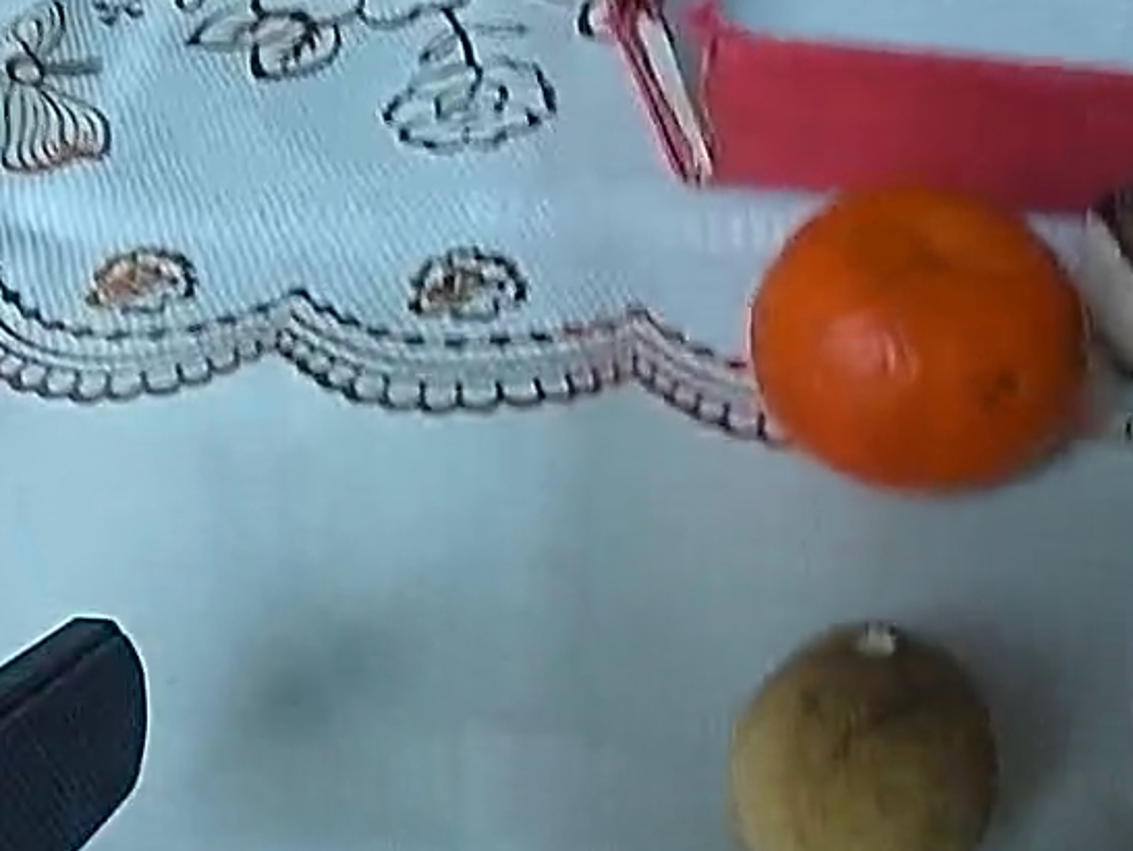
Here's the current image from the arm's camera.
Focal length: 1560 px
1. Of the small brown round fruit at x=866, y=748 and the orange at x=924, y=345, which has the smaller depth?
small brown round fruit
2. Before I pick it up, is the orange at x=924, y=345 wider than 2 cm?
Yes
